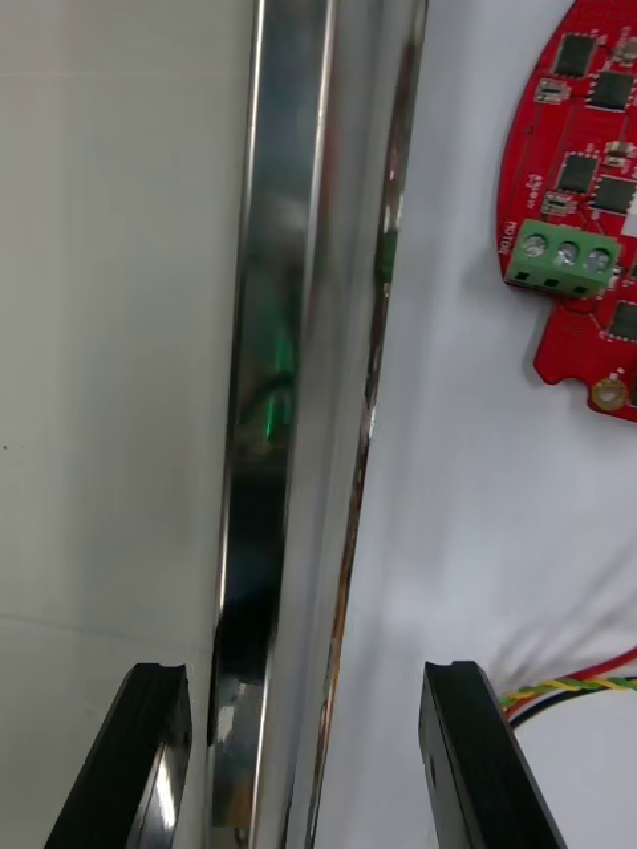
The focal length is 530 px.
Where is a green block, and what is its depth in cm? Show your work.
Location: (538, 255)
Endpoints: (513, 248), (612, 273)
Size in pixels = √((612 − 513)² + (273 − 248)²) = 102 px
True size ≈ 1.6 cm
Distance = focal length × true size ÷ size in pixels = 530 × 1.6 ÷ 102 = 8.3 cm
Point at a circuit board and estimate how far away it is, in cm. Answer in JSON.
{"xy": [567, 202], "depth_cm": 9.3}
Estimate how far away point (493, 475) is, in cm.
11.0
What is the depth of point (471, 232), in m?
0.099
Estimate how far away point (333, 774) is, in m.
0.133
